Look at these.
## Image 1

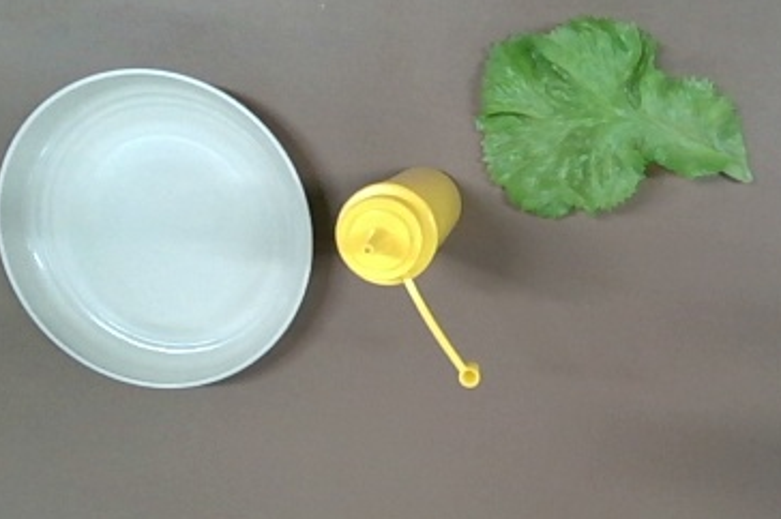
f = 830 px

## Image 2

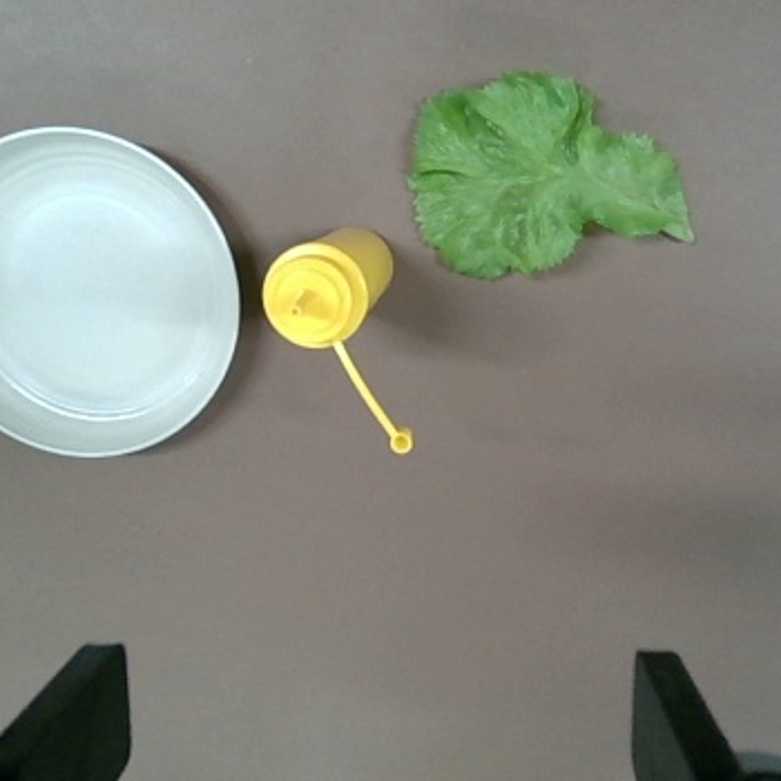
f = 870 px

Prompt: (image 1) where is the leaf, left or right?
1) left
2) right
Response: 2) right

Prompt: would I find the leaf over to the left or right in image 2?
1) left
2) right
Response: 2) right

